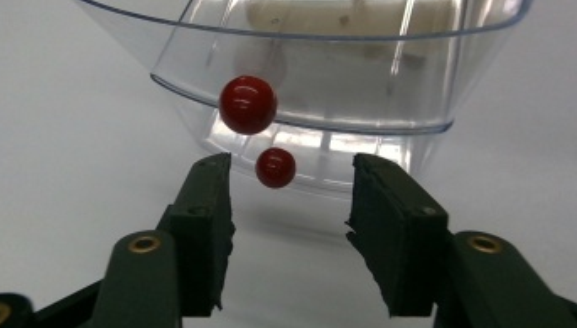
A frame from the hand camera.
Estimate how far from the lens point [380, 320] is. It's roughly 146 mm from the lens.
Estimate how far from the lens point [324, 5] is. It's roughly 276 mm from the lens.
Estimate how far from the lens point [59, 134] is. It's roughly 223 mm from the lens.
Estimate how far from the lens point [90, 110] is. It's roughly 234 mm from the lens.
